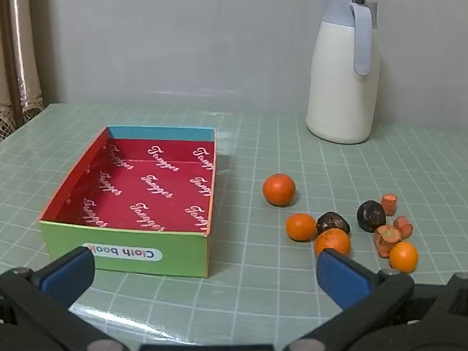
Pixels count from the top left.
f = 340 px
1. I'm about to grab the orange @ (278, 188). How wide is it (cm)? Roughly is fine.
4 cm
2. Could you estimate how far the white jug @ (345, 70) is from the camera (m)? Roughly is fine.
0.52 m
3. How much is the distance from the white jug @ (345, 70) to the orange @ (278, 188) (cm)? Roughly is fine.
26 cm
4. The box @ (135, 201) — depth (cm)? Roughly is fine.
43 cm
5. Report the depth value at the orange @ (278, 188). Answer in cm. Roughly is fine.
41 cm
